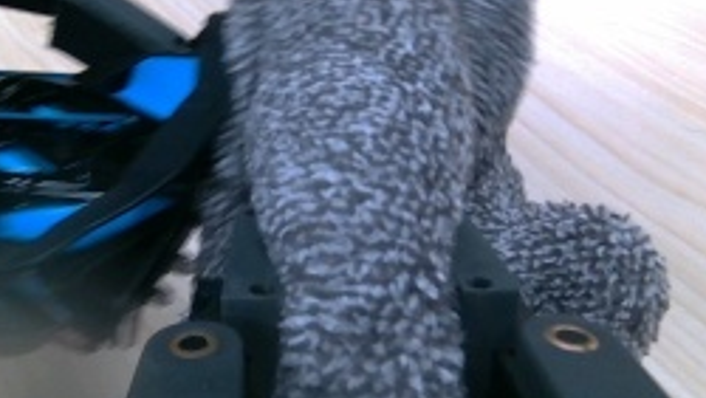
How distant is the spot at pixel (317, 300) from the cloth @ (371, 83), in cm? 3.0 cm
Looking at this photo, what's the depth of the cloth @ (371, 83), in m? 0.082 m
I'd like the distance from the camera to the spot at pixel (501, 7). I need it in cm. 11.3 cm
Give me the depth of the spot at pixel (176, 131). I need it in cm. 11.0 cm
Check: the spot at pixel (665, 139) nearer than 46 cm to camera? Yes
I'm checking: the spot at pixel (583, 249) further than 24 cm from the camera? No
